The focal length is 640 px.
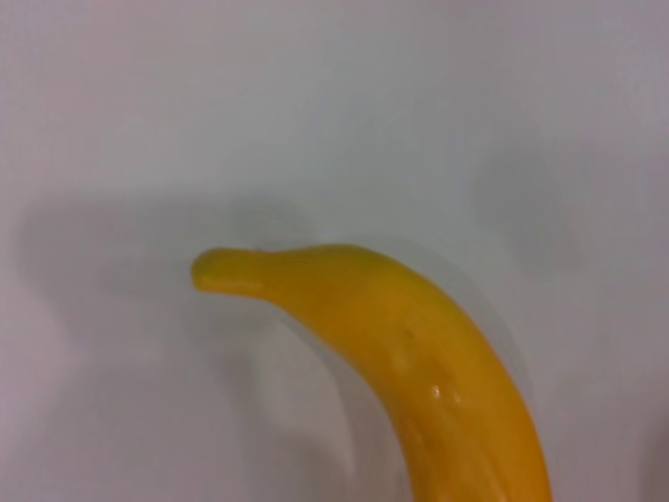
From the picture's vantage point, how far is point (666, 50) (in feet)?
0.683

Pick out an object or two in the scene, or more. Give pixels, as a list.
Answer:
- table (315,104)
- banana (417,356)
